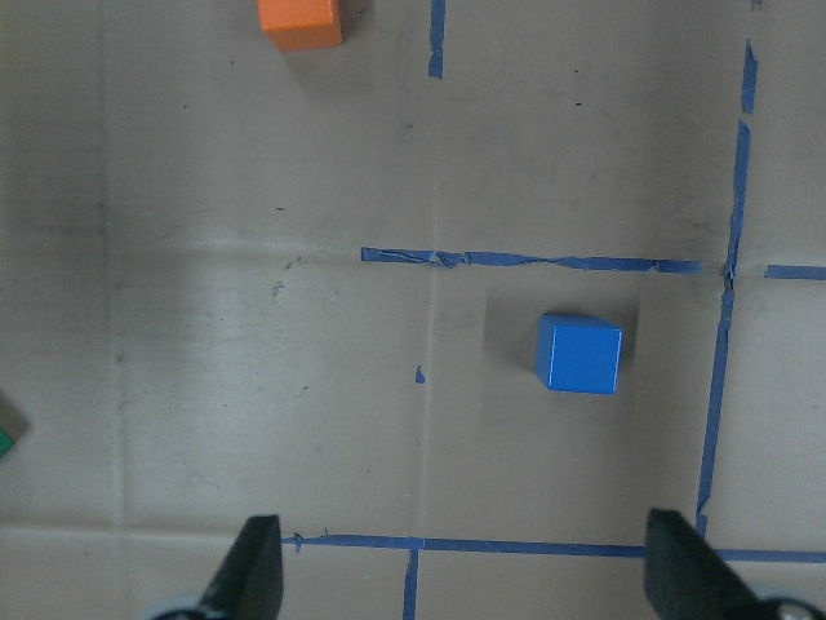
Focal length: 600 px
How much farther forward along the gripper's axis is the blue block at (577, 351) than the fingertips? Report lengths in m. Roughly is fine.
Something like 0.27 metres.
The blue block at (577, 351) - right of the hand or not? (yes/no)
Yes.
